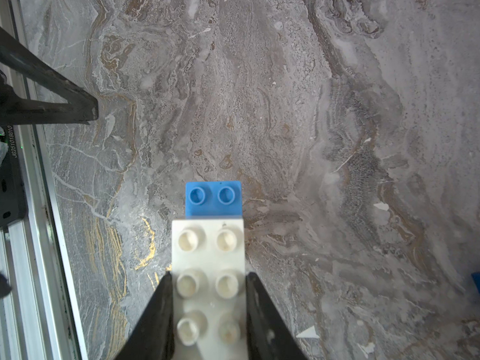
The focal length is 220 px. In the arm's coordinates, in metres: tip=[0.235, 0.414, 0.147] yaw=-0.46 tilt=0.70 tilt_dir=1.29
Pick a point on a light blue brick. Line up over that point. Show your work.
Light blue brick: pixel (213, 197)
Going straight down, the gripper lands at: (212, 287)
Offset right in the image: about -0.002 m
Offset up in the image: about 0.037 m
Image right, in the arm's axes = (cos(yaw), sin(yaw)) = (cos(-0.46), sin(-0.46)) = (0.896, -0.444)
Image up, in the arm's axes = (-sin(yaw), cos(yaw)) = (0.444, 0.896)
Move = offset right * image right + offset up * image up = -0.002 * (0.896, -0.444) + 0.037 * (0.444, 0.896) = (0.015, 0.034) m
New position = tip + move = (0.235, 0.414) + (0.015, 0.034) = (0.250, 0.448) m
Length of the move = sqrt(0.015^2 + 0.034^2) = 0.037 m
Lined up before the move (within 0.02 m)? 0.037 >= 0.02, so no
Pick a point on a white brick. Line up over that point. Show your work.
White brick: pixel (208, 241)
Going straight down, the gripper lands at: (212, 287)
Offset right in the image: about -0.001 m
Offset up in the image: about 0.018 m
Image right, in the arm's axes = (cos(yaw), sin(yaw)) = (cos(-0.46), sin(-0.46)) = (0.896, -0.444)
Image up, in the arm's axes = (-sin(yaw), cos(yaw)) = (0.444, 0.896)
Move = offset right * image right + offset up * image up = -0.001 * (0.896, -0.444) + 0.018 * (0.444, 0.896) = (0.007, 0.017) m
New position = tip + move = (0.235, 0.414) + (0.007, 0.017) = (0.242, 0.431) m
Length of the move = sqrt(0.007^2 + 0.017^2) = 0.018 m
Lined up before the move (within 0.02 m)? 0.018 < 0.02, so yes
